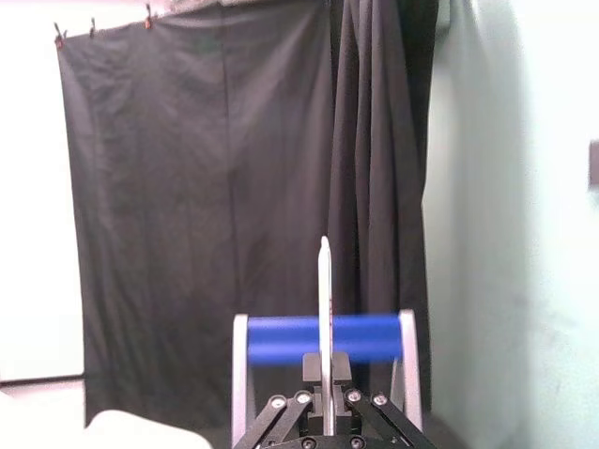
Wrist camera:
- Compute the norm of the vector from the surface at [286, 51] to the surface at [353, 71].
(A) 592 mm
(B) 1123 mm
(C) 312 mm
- (C)
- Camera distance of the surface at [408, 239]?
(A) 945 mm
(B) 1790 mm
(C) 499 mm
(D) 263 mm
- (A)
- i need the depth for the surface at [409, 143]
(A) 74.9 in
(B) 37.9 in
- (B)
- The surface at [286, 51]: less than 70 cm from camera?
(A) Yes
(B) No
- (B)
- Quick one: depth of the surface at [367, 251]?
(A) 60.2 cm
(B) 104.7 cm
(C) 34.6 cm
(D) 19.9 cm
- (B)
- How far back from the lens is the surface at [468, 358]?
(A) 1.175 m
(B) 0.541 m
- (A)
